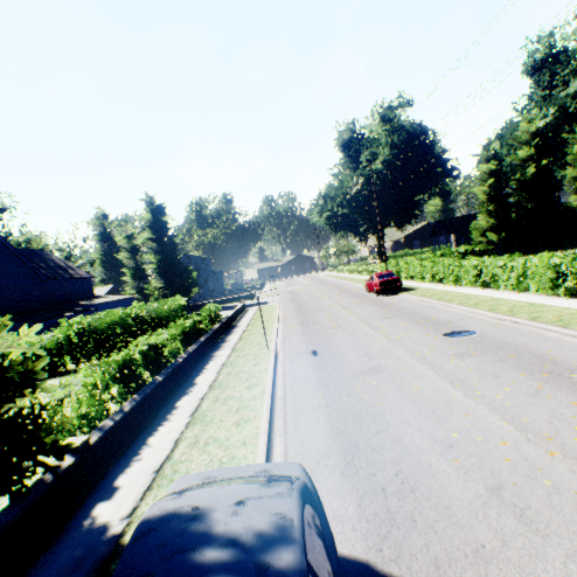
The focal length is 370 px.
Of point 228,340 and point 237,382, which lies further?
point 228,340

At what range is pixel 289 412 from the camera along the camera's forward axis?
8.94 m

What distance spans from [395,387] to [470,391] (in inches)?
67.5

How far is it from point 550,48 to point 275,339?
5991cm

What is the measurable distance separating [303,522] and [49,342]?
889 inches

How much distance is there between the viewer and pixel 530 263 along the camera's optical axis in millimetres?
17527

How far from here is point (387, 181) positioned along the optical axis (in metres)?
52.8

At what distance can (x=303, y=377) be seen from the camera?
11550mm

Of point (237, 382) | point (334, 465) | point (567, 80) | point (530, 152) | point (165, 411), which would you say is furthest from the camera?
point (567, 80)

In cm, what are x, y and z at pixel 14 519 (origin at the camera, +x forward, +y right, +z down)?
(491, -389, 328)

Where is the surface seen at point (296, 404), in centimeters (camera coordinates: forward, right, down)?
(939, 19, 302)

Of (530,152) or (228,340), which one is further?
(530,152)

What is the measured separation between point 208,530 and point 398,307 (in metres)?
20.1

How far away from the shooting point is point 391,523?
4660 millimetres

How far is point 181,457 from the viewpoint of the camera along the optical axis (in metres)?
7.28

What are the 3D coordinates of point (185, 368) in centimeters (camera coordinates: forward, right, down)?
(1408, -400, 314)

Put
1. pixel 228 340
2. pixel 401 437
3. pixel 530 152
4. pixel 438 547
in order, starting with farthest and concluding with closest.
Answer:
pixel 530 152 → pixel 228 340 → pixel 401 437 → pixel 438 547

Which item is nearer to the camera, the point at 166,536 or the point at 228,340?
the point at 166,536

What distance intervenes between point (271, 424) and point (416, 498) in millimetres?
4006

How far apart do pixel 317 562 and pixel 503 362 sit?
8.98 meters

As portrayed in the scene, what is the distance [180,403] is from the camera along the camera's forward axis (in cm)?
1081

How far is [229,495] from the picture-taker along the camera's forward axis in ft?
10.1

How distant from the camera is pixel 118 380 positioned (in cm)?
1022
